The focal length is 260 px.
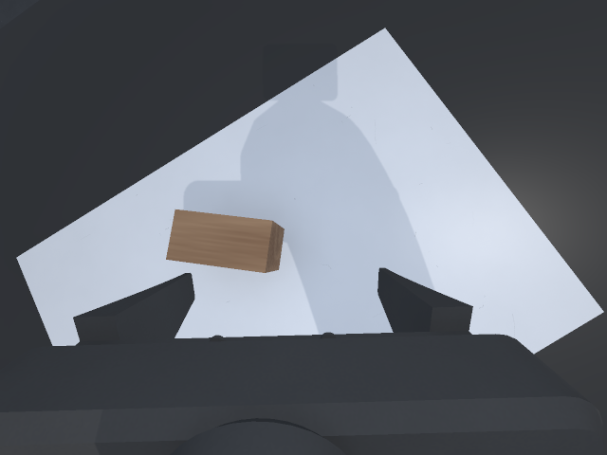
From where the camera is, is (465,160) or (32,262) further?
(32,262)

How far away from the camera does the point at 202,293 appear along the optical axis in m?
0.199

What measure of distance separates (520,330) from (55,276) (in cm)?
35.0

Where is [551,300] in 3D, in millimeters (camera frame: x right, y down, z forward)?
(168, 50, 177)

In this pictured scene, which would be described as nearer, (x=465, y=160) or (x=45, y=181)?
(x=465, y=160)

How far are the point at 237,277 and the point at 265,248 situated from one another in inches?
2.29

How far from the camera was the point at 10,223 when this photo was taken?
221 millimetres

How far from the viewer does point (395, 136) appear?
0.200 m

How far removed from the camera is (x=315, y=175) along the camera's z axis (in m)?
0.202

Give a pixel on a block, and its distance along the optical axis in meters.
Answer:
(226, 241), 0.156 meters

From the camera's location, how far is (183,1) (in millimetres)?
232

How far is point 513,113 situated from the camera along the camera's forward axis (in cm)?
19.5

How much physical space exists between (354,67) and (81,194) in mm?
249

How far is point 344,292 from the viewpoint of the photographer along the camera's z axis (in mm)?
190

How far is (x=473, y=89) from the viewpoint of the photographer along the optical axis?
0.200 meters

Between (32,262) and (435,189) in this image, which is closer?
(435,189)

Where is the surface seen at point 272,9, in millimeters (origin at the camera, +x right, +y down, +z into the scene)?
(-26, -187, 223)

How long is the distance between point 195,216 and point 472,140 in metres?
0.204
